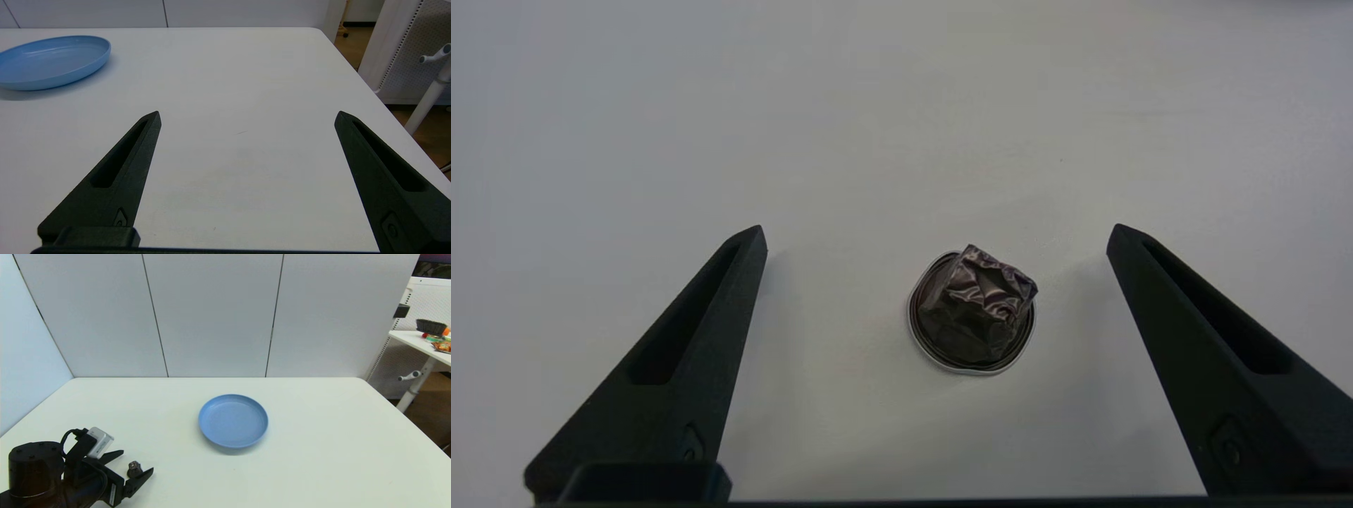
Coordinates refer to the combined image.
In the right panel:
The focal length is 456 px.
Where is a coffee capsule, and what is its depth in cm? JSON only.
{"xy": [973, 309], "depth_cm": 10.6}
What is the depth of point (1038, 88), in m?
0.158
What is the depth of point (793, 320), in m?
0.129
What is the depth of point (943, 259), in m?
0.136
